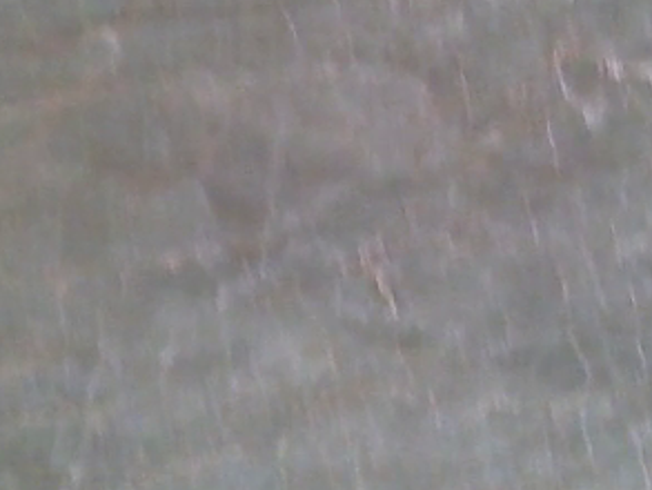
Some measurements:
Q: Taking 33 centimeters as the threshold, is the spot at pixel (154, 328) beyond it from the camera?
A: no
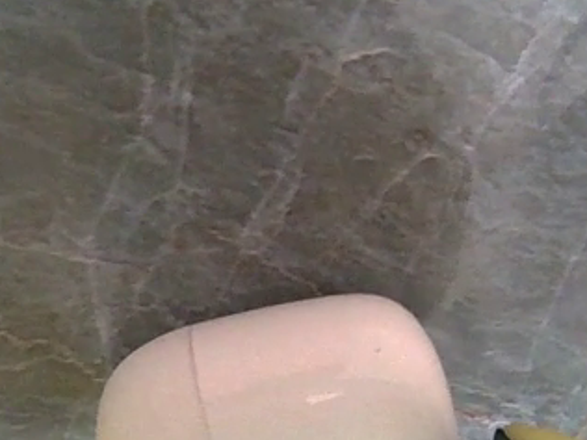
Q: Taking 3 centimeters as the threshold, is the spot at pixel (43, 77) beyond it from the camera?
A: yes
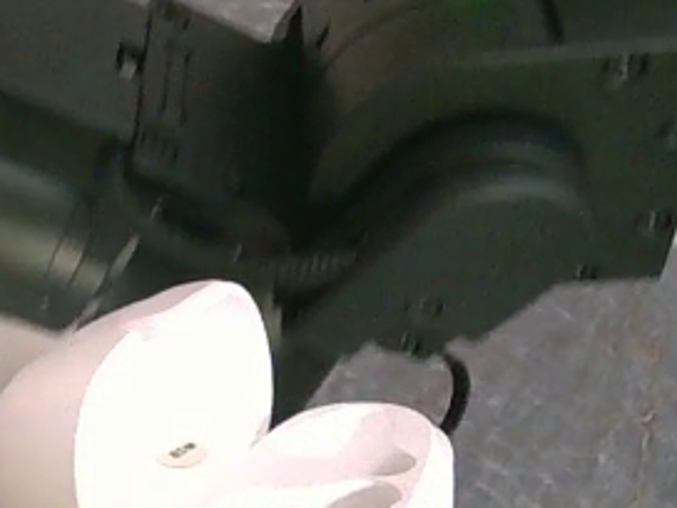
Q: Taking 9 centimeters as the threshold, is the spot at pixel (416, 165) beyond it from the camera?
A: yes
